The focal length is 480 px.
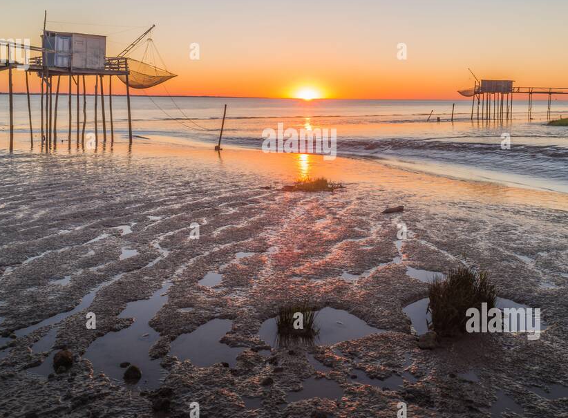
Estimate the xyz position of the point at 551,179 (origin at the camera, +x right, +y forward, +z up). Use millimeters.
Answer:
(11706, 20716, 1314)

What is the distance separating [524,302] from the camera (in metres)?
6.92

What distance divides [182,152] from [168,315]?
24.7 metres

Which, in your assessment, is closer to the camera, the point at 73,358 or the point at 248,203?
the point at 73,358

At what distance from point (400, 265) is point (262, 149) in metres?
26.0

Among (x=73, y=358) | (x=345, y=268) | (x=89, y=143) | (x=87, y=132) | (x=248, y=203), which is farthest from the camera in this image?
(x=87, y=132)

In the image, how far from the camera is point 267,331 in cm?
610

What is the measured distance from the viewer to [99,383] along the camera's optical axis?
4.89 metres

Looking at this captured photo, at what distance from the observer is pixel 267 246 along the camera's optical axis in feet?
32.1

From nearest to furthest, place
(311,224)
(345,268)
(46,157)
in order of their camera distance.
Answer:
(345,268), (311,224), (46,157)

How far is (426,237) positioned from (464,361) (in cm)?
533

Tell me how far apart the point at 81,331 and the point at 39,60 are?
2881cm

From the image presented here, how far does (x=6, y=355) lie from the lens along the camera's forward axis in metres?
5.45

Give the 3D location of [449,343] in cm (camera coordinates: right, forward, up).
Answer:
(196, 577, -157)

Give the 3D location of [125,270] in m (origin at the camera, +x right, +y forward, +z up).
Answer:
(-2.64, 8.26, -1.01)

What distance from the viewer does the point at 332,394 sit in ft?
15.5

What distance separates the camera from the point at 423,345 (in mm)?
5649

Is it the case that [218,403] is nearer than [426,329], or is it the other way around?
[218,403]

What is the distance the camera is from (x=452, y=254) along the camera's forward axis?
9.18 metres

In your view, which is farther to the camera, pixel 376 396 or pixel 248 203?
pixel 248 203

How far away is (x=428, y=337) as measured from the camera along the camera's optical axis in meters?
5.75

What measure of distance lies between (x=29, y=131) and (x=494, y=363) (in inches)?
2295

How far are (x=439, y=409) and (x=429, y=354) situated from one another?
1092 mm
